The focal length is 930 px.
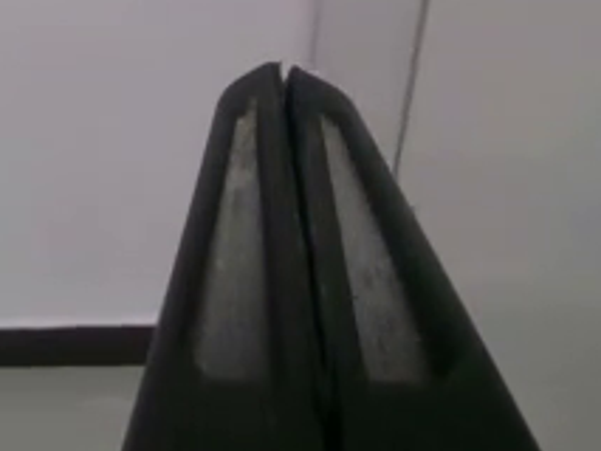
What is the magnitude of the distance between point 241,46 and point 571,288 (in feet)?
1.098

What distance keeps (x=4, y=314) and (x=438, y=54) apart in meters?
0.695

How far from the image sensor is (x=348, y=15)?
62.3 centimetres

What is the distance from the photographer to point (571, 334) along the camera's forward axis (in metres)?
0.682

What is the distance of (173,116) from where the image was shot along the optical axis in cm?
83.6

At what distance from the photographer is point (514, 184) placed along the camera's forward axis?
55.6 cm

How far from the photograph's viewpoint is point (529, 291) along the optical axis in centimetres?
63.7

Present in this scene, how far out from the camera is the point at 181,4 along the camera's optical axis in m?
0.749

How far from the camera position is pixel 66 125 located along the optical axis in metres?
0.828

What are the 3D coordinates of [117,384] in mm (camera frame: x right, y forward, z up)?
(-212, 1061, -181)

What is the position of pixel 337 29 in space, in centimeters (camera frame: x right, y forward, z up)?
(2.6, 67.8, 14.6)

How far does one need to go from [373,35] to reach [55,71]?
348 millimetres

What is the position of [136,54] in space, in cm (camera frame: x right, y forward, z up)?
(-14.3, 78.1, 14.8)

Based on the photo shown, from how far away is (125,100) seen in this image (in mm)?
816

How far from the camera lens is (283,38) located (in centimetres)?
78.6
